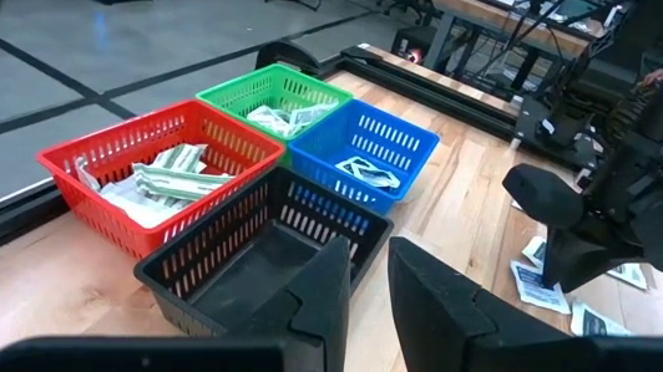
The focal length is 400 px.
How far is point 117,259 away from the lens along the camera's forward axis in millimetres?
290

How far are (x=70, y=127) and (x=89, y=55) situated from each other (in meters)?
0.779

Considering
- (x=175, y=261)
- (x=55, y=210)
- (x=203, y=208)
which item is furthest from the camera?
(x=55, y=210)

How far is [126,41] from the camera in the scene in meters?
2.538

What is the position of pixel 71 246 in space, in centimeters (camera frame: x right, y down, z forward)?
(-18.7, 4.4, 28.9)

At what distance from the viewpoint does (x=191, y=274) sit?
271 millimetres

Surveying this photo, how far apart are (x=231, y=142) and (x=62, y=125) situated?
5.709 ft

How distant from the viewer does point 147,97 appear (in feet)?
6.807

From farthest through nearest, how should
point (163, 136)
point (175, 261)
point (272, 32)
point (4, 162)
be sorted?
point (272, 32) > point (4, 162) > point (163, 136) > point (175, 261)

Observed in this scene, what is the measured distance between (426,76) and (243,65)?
6.965 ft

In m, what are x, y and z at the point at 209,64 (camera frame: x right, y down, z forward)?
(-0.771, -0.775, 2.565)

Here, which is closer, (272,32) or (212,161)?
(212,161)

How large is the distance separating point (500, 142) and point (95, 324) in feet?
1.867

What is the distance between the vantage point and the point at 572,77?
552mm

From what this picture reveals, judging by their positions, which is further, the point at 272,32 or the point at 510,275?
the point at 272,32

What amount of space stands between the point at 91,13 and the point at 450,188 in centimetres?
315.6

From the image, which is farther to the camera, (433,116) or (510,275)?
(433,116)

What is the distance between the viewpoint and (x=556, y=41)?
1.628m

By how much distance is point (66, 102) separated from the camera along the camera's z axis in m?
1.874

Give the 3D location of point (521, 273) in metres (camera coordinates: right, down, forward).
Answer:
(0.182, 0.083, 0.382)

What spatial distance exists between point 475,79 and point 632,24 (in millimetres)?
2330

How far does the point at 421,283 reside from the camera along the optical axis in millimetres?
78

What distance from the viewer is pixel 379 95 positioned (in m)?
0.646
